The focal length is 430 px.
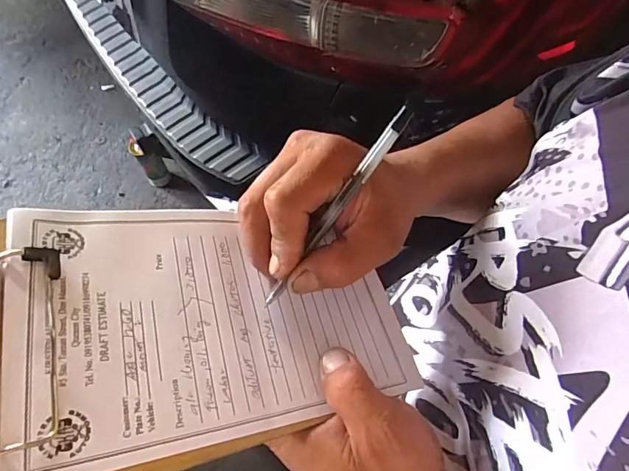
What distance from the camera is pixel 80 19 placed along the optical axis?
107.8 cm

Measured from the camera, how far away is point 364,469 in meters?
0.22

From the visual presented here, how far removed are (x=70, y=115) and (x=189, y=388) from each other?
6.810 ft

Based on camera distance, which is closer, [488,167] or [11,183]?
[488,167]

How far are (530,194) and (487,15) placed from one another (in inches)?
9.27

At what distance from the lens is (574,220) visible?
0.23m

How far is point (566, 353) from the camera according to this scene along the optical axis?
0.711 feet

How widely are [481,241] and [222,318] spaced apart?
0.18 metres

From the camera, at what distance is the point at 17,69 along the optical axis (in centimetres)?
206.4

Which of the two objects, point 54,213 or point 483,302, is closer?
point 54,213

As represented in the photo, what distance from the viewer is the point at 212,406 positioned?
212 mm

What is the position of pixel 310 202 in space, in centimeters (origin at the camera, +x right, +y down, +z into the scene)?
(-0.2, -1.7, 22.3)

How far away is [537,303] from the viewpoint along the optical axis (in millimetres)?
239

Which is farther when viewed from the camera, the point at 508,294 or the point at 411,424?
the point at 508,294

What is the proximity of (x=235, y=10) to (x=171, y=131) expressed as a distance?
0.42 meters

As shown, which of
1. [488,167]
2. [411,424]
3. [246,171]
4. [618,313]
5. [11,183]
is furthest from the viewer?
[11,183]

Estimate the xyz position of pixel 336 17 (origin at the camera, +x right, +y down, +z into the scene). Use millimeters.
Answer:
(22, -216, 428)

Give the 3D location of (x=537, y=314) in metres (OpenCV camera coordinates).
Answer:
(0.123, 0.044, 0.239)

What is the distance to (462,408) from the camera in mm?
265

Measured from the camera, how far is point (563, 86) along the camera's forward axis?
352mm

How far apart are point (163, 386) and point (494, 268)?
0.662ft

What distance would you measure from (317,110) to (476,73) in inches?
18.61

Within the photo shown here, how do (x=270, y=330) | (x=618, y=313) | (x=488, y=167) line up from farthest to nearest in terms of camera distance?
(x=488, y=167)
(x=270, y=330)
(x=618, y=313)
